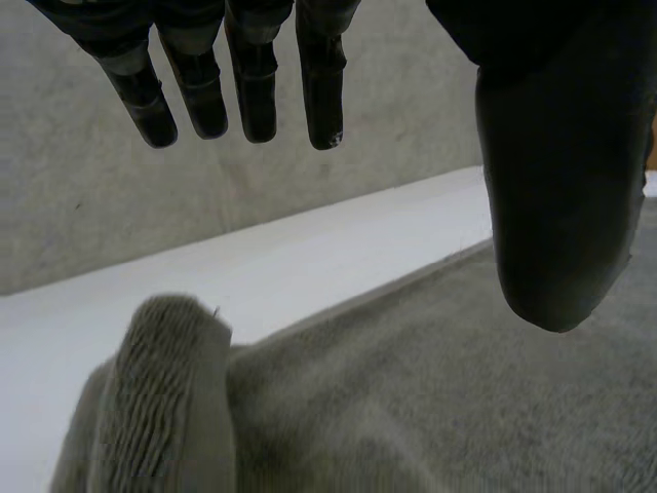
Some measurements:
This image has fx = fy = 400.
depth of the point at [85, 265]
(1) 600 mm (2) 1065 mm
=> (1) 600 mm
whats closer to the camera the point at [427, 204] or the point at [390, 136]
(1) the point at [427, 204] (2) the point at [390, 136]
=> (1) the point at [427, 204]
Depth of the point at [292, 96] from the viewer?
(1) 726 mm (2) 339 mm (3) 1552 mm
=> (1) 726 mm
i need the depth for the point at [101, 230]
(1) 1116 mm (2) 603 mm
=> (2) 603 mm
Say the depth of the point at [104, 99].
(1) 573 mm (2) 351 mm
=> (1) 573 mm
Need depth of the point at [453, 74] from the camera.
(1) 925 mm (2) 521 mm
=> (1) 925 mm
